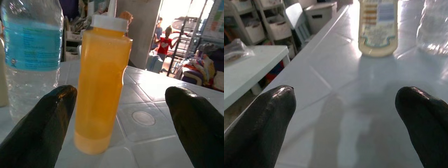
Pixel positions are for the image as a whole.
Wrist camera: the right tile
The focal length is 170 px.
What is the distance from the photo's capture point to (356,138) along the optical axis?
0.139 metres

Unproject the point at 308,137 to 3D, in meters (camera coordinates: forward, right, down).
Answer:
(0.145, -0.024, 0.047)

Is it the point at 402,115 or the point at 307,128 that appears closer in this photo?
the point at 402,115

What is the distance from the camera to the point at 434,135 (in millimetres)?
69

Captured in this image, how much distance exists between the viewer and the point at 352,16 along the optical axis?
50.3cm

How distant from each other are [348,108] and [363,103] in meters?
0.017

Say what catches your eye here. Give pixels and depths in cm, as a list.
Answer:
- small yellowish bottle (378, 20): 22.4 cm

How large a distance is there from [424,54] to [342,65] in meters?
0.125

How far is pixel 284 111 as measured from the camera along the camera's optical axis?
0.087 metres

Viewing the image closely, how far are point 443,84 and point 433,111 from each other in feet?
0.465

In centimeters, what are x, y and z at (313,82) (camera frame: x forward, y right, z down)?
(21.9, -2.9, -0.2)

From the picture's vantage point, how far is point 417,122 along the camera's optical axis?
3.24 inches

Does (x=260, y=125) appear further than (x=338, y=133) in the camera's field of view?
No

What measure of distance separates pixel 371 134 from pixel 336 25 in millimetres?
372

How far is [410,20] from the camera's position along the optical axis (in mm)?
412

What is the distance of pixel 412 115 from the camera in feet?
0.282

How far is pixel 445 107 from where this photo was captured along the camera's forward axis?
7.0 cm

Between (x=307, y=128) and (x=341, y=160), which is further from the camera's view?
(x=307, y=128)
